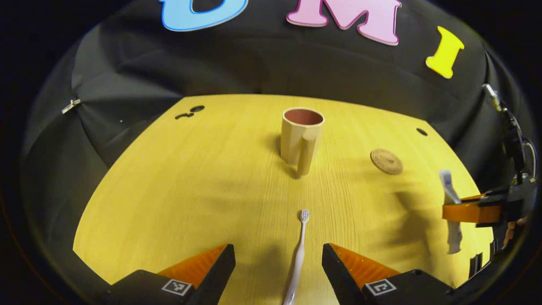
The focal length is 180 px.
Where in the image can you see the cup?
(301, 137)

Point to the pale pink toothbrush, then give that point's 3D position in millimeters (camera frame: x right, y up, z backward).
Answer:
(296, 262), at (32, -158, -178)

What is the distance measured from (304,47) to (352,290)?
23.17 inches

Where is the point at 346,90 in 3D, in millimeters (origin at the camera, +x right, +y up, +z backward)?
(262, 258, -539)

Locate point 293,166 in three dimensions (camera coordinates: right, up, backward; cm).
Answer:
(4.4, -3.0, -32.6)

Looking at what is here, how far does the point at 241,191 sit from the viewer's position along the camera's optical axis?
10.87 inches

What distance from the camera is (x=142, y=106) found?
551 millimetres

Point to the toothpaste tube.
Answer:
(454, 237)

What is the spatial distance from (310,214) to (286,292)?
0.452 ft

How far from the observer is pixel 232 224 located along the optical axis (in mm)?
227

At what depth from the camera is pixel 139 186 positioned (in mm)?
275

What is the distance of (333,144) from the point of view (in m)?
0.391

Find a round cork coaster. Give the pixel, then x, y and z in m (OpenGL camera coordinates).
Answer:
(386, 161), at (0.279, -0.017, -0.351)

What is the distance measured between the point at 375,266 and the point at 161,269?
0.262m

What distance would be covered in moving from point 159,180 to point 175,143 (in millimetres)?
129

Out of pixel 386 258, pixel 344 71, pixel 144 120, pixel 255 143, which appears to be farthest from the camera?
pixel 144 120

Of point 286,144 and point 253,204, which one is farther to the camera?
point 286,144

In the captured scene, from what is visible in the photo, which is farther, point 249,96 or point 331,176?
point 249,96

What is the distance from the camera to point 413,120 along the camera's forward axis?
1.845ft

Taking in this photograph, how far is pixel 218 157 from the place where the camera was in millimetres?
343

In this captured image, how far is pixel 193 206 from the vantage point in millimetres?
248
